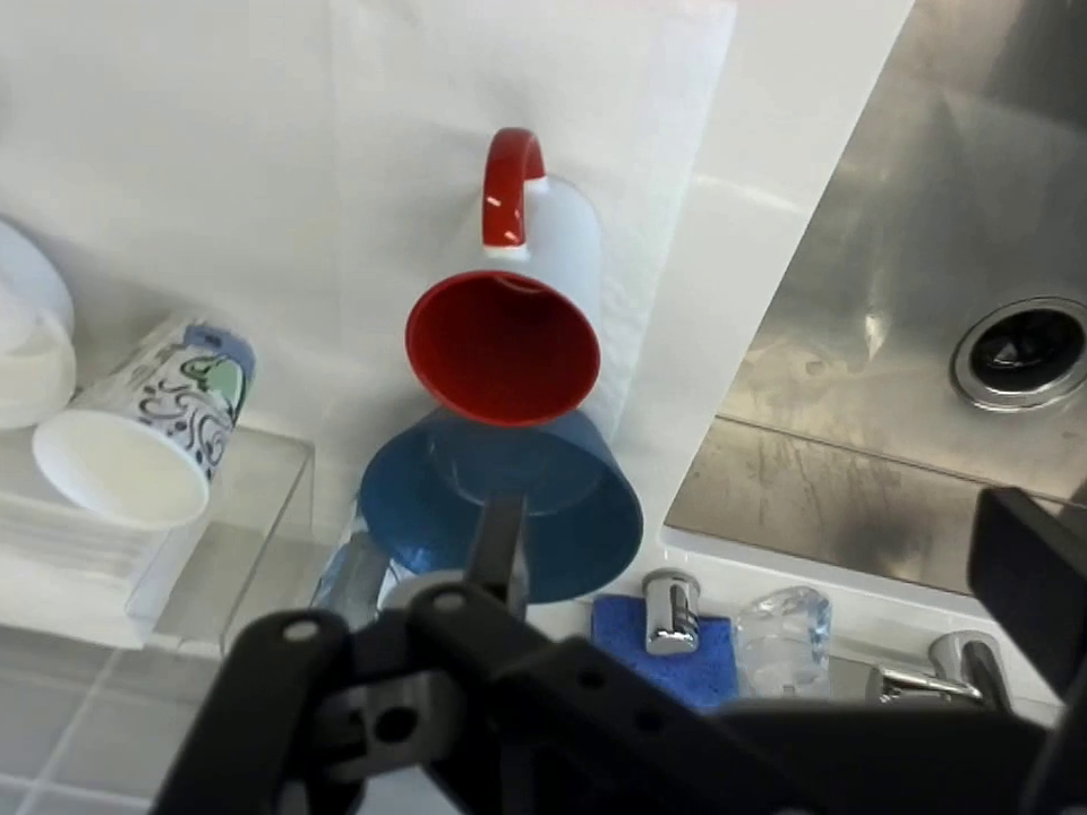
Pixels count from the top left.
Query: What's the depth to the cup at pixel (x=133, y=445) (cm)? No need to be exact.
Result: 43 cm.
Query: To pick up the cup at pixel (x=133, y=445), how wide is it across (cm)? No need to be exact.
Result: 8 cm.
